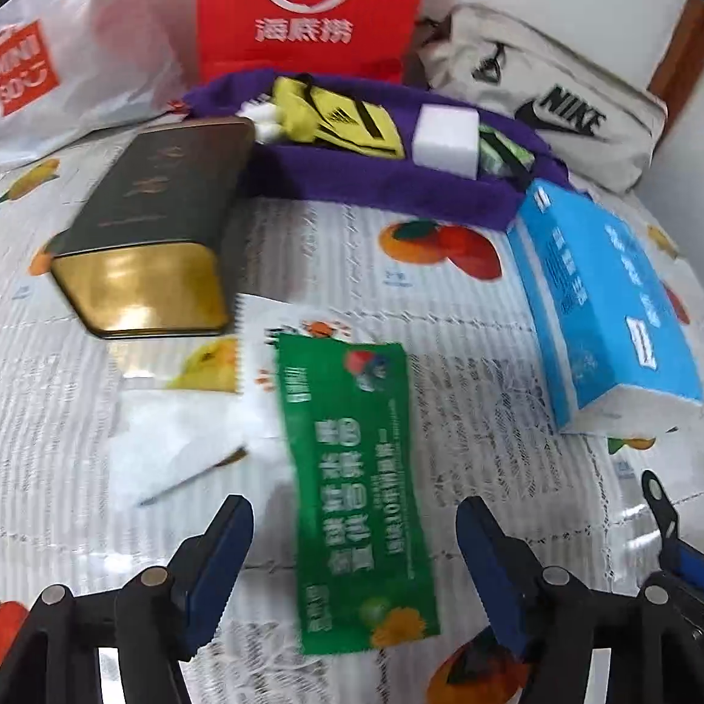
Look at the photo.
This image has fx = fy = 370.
If this photo were rotated 180 degrees, which would then sit nearer the top edge, the green snack packet @ x=365, y=585 or the white sponge? -> the green snack packet
If the green snack packet @ x=365, y=585 and the white sponge swapped places, would the green snack packet @ x=365, y=585 end up farther from the camera than it is now? -> yes
